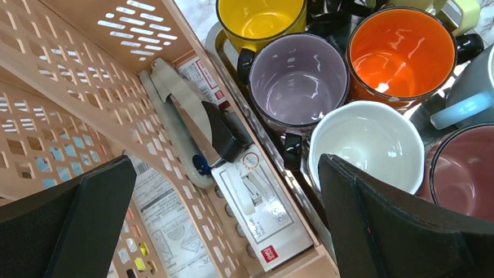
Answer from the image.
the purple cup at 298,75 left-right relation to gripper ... Right.
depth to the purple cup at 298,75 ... 35.5 cm.
